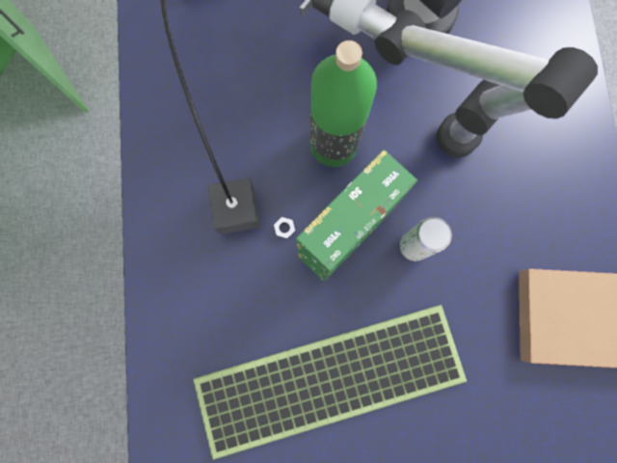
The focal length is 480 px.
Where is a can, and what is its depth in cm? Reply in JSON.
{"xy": [425, 238], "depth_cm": 70.8}
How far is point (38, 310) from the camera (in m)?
1.745
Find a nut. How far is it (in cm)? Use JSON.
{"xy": [281, 222], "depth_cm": 83.0}
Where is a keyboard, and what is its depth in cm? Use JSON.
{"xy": [328, 381], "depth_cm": 78.9}
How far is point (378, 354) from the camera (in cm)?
79.7
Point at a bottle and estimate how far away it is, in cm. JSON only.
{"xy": [340, 104], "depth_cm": 62.3}
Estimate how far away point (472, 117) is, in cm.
72.3
